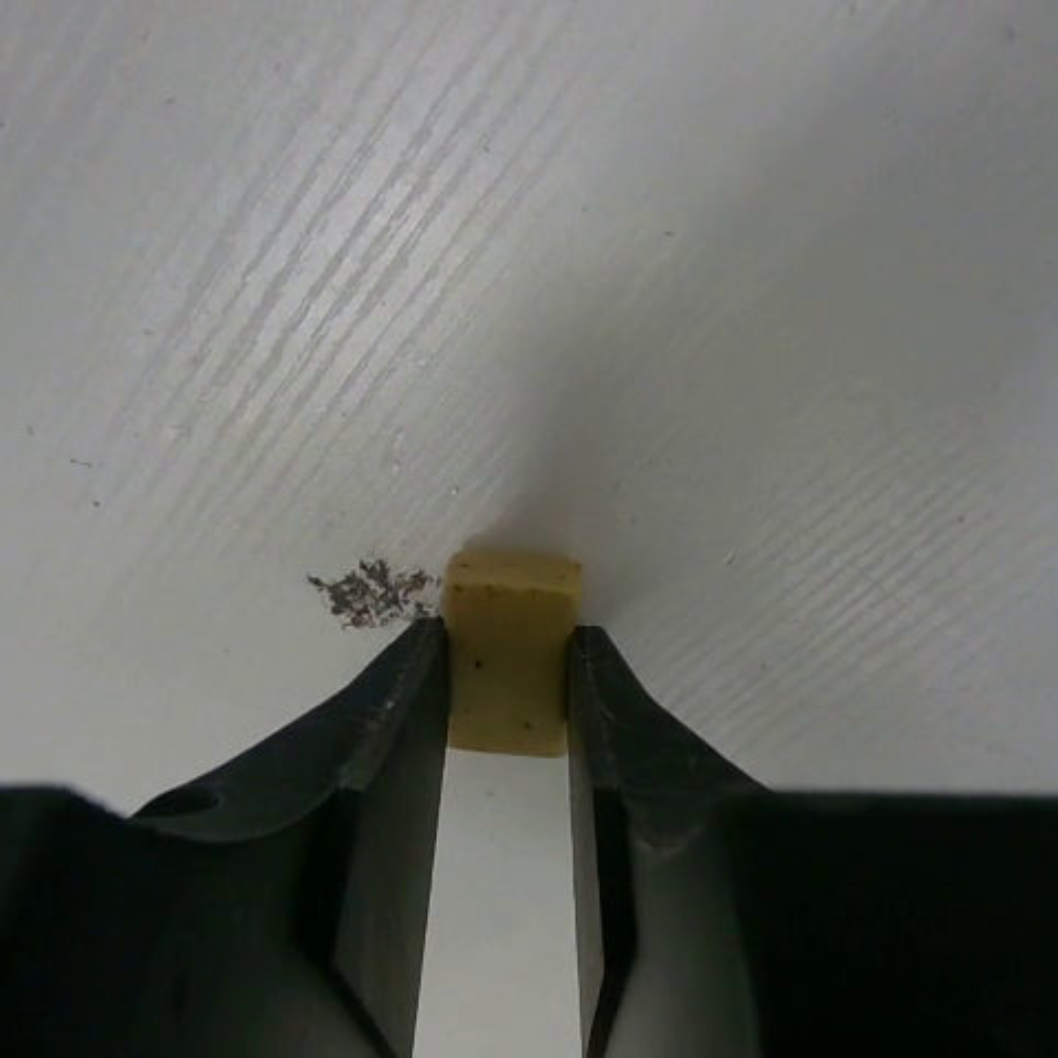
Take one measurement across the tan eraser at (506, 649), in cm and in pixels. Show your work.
Actual size: about 3.4 cm
Edges: (498, 753), (515, 551)
Apparent size = sqrt((515 - 498)^2 + (753 - 551)^2) = 203 px
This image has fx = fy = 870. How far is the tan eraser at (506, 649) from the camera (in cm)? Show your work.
Depth = focal length * actual size / apparent size = 870 * 3.4 / 203 = 14.6 cm
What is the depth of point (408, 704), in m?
0.105
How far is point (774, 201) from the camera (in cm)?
12.0
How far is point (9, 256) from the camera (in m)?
0.131
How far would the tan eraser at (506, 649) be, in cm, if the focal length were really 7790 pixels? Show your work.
Depth = focal length * actual size / apparent size = 7790 * 3.4 / 203 = 130.5 cm
